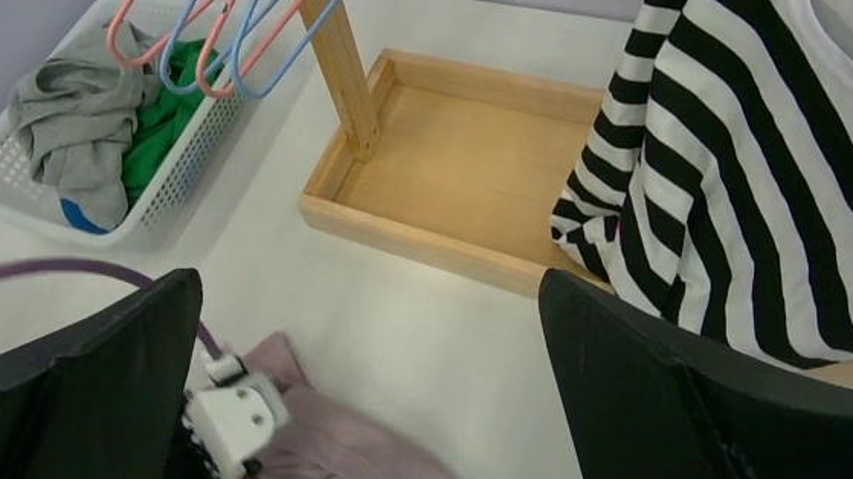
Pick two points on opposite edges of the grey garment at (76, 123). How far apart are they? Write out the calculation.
Physical span ~ 20.7 cm
Endpoints: (58, 193), (102, 26)
Span in the image = sqrt((102 - 58)**2 + (193 - 26)**2) = 173 px
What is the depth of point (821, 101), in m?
0.340
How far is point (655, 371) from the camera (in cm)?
8.9
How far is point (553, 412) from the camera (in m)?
0.540
